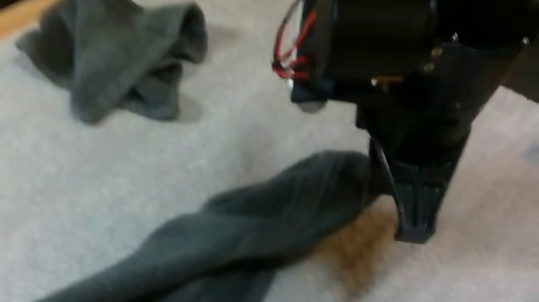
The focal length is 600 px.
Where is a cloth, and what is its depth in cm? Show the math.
Position in the image: (114, 50)
Edges: (29, 57), (204, 57)
Apparent size = 204 - 29 = 175 px
True size ≈ 17.8 cm
Distance from the camera = focal length × true size / apparent size = 600 × 17.8 / 175 = 61.0 cm
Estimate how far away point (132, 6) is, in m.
0.669
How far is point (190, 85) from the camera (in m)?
0.626
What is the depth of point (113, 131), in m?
0.575
